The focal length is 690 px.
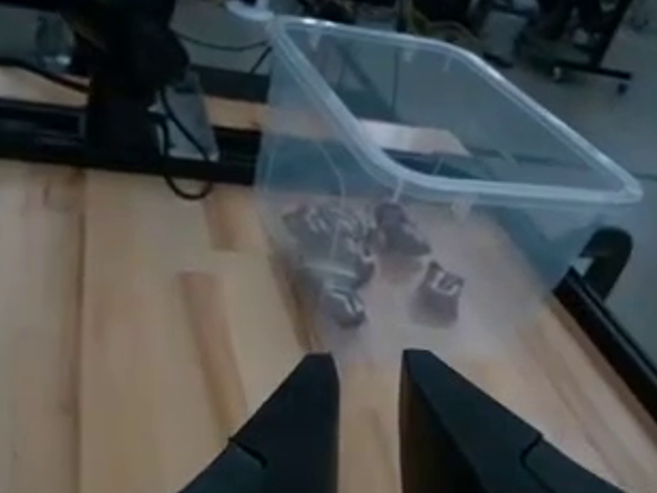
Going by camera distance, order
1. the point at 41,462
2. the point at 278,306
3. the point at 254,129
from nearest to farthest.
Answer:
the point at 41,462, the point at 278,306, the point at 254,129

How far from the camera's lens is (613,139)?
3846 mm

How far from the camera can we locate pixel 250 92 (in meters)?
0.779

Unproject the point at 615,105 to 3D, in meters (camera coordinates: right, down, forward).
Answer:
(1.765, -0.869, 4.416)

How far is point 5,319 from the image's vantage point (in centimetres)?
39.8

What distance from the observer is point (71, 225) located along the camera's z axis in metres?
0.492

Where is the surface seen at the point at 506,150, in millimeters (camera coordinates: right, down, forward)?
(134, -73, 538)

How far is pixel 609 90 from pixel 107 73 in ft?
15.322

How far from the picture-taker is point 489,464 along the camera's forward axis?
0.069m

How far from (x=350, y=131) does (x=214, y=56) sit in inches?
20.21

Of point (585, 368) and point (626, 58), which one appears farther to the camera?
point (626, 58)

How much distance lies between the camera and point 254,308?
0.473 m

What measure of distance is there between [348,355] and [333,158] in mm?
129

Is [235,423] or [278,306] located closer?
[235,423]

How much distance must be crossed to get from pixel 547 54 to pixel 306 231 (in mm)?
4575

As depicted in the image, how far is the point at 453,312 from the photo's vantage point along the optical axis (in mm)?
456

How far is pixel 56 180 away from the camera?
0.533 meters

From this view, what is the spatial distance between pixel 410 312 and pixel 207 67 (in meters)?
0.493

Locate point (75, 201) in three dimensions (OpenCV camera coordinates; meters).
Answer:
(-0.193, -0.034, 0.516)

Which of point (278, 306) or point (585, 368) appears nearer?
point (278, 306)

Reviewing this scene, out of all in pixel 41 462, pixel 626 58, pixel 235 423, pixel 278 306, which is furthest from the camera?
pixel 626 58

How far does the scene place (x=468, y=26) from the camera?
15.411 ft

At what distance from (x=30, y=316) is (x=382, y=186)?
224 millimetres
